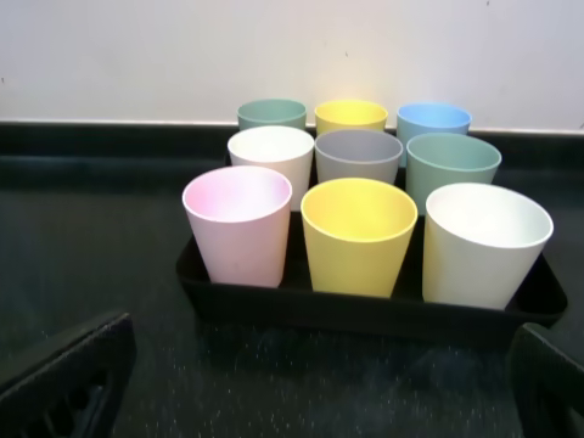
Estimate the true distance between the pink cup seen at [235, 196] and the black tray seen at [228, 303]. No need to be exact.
4 inches
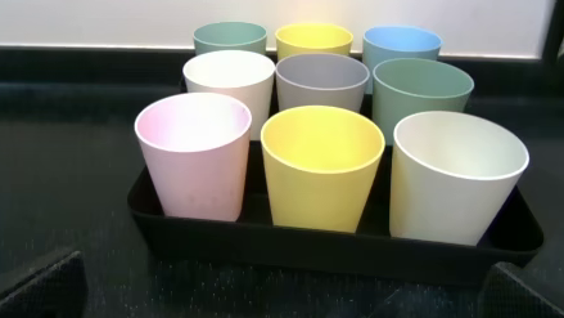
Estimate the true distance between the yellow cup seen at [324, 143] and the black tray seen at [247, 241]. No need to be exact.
4 inches
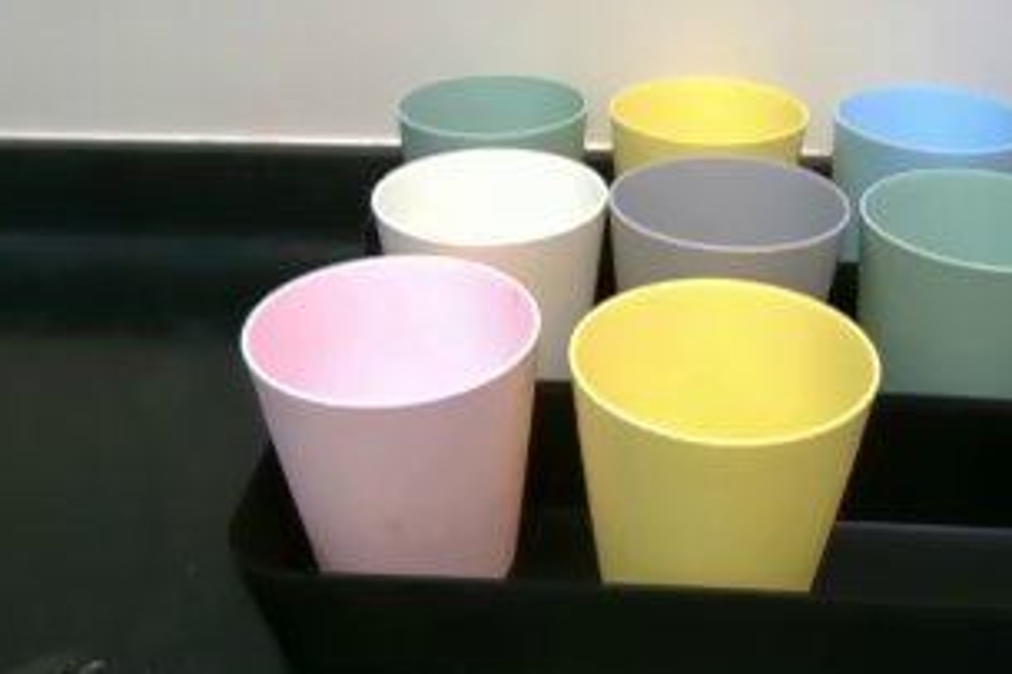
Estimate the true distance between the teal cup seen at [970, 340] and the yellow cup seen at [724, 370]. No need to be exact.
4 inches
